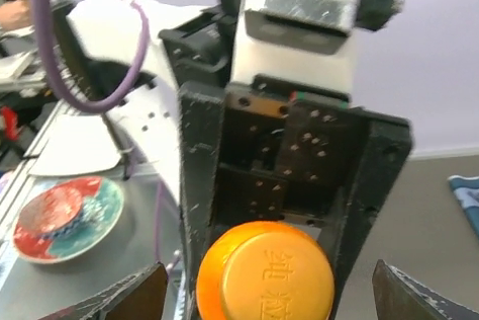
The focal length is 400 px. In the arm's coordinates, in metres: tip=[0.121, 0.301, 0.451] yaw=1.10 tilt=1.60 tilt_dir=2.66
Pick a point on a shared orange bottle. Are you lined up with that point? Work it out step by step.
Shared orange bottle: at (265, 277)
Where the gripper would land, going straight down: (269, 271)
Error right in the image ≈ 0.000 m
Error up in the image ≈ -0.013 m
Image right, in the arm's axes = (cos(yaw), sin(yaw)) = (cos(1.10), sin(1.10)) = (0.454, 0.891)
Image up, in the arm's axes = (-sin(yaw), cos(yaw)) = (-0.891, 0.454)
Move = error right × image right + error up × image up = 0.000 × (0.454, 0.891) + (-0.013) × (-0.891, 0.454) = (0.012, -0.006) m
Target = tip + move = (0.121, 0.301) + (0.012, -0.006) = (0.133, 0.295) m
Length of the move = √(0.012² + (-0.006)²) = 0.013 m
Lined up (within 0.02 m)? 0.013 < 0.02, so yes
